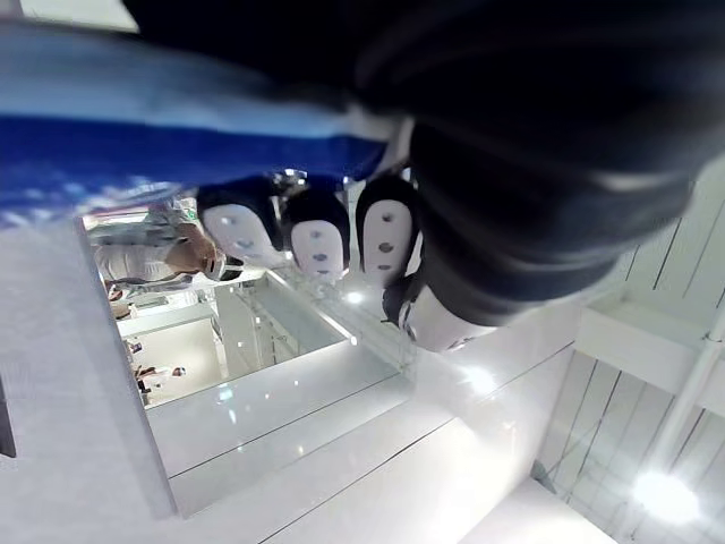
the blue tube at (170, 135) camera depth:
0.06 m
the spot at pixel (395, 211) camera depth:
0.09 m
the spot at pixel (501, 297) camera depth:
0.09 m
the spot at pixel (224, 207) camera depth:
0.09 m
